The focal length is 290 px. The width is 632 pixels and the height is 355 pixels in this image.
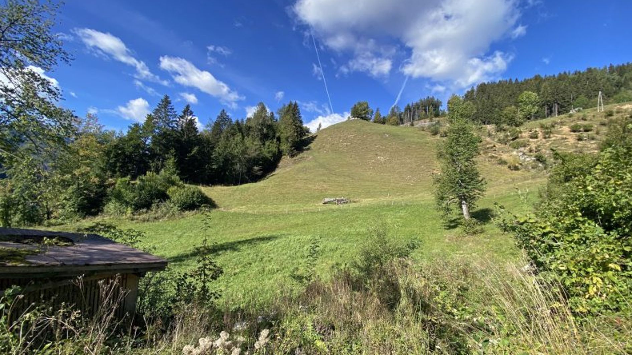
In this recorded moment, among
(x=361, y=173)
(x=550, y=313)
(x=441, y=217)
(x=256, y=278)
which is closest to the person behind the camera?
(x=550, y=313)

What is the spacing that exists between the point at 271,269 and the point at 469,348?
1064 centimetres

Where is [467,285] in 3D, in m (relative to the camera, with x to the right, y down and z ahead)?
(3.47, 2.47, 6.72)

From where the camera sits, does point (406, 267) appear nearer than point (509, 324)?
No

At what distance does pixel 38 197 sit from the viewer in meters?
12.6

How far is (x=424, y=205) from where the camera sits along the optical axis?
92.6 ft

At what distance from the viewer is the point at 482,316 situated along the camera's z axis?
15.5 feet

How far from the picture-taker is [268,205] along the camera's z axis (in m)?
40.4

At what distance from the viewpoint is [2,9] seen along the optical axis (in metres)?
10.7

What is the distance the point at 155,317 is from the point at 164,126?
65.6 m

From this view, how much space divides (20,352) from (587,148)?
6515cm

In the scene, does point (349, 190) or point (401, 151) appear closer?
point (349, 190)

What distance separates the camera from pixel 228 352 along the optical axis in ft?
12.0

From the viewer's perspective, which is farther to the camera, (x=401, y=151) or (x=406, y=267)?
(x=401, y=151)

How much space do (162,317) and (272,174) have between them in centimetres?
5895

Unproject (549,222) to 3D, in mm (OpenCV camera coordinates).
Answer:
(4362, 850, 5497)

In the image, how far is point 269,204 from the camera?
4102cm

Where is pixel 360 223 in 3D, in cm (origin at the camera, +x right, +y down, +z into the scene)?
(375, 389, 2458)

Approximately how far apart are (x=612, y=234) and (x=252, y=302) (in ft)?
27.1

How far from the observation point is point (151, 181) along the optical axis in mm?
39790

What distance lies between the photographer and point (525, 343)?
145 inches

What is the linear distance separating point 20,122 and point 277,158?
63059 mm

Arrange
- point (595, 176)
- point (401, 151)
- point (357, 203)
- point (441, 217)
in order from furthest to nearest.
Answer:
point (401, 151) > point (357, 203) > point (441, 217) > point (595, 176)
